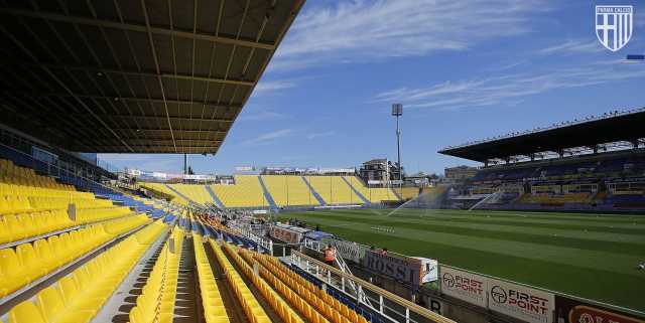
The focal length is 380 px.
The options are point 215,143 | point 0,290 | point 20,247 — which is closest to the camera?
point 0,290

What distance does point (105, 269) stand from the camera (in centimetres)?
652

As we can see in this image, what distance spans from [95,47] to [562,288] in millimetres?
14979

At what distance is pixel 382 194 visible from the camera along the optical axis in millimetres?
69750

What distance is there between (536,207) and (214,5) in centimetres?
4145

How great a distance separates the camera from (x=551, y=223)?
26516mm

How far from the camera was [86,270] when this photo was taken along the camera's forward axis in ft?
18.2

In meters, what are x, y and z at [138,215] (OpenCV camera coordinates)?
(-7.93, 2.35, 16.33)

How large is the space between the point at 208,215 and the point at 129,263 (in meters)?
20.9

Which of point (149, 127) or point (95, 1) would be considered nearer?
point (95, 1)

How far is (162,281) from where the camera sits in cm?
644

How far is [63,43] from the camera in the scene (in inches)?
398

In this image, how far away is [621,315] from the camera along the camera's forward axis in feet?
20.6

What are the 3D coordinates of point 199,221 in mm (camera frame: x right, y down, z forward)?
(-7906, 3872, 24266)

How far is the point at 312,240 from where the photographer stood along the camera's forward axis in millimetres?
16953

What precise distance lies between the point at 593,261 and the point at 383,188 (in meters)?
57.8

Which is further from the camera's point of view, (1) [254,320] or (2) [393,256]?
(2) [393,256]

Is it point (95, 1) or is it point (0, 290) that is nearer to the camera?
point (0, 290)

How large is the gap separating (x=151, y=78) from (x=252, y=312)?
35.3ft

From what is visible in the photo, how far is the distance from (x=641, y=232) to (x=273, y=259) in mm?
20922

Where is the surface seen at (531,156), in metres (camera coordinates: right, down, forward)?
(27.97, -0.67, 50.69)

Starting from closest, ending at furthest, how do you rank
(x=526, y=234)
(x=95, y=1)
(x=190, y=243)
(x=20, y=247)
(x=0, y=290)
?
(x=0, y=290) → (x=20, y=247) → (x=95, y=1) → (x=190, y=243) → (x=526, y=234)

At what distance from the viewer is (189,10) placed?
8.76 meters
